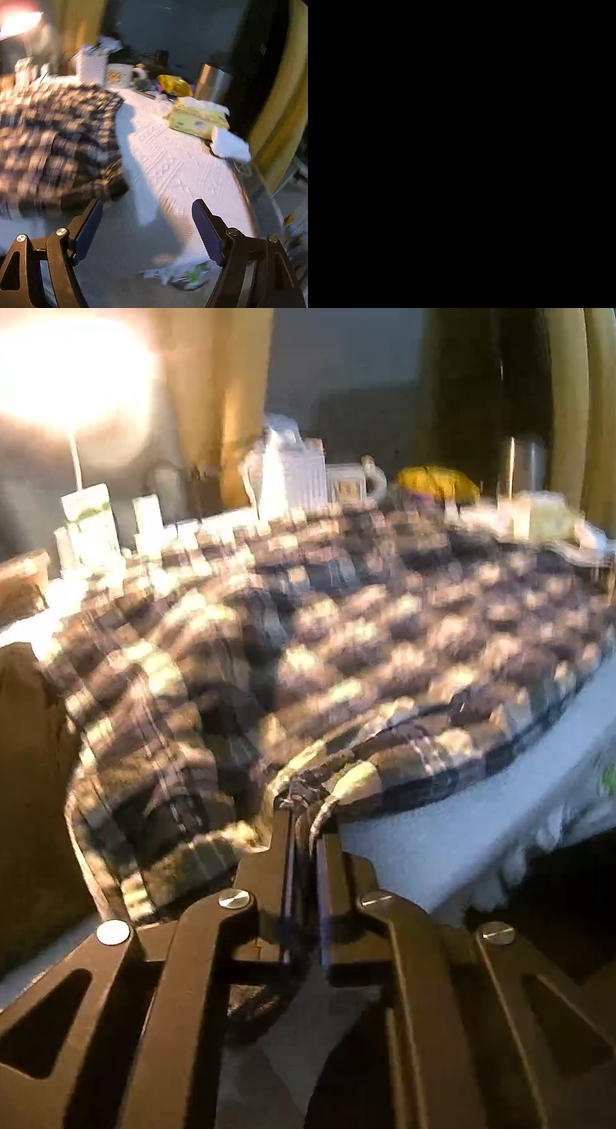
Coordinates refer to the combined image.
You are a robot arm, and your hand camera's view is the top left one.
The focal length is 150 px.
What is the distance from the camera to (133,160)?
0.214 meters

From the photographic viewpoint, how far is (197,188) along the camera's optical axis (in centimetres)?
19.8

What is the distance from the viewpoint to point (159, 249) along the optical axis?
0.408 ft

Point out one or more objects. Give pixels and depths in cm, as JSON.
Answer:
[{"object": "white-covered worktop", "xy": [173, 161], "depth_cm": 23.1}]

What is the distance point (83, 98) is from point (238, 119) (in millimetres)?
770

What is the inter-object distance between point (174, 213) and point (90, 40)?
0.603m

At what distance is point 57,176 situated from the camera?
0.136 metres

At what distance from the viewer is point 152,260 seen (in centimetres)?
11.4

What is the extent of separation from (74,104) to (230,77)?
1.221 feet

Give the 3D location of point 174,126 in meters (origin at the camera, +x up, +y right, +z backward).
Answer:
(0.057, 0.042, -0.302)

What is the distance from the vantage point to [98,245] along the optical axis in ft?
0.371

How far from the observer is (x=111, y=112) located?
0.275m

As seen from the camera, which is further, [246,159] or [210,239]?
[246,159]

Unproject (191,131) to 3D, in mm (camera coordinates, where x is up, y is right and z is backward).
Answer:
(47, 78, -298)

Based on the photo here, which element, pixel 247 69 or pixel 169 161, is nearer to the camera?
pixel 169 161

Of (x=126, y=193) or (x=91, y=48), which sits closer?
(x=126, y=193)

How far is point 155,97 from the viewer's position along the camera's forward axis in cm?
43.3

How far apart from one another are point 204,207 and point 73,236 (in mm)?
88
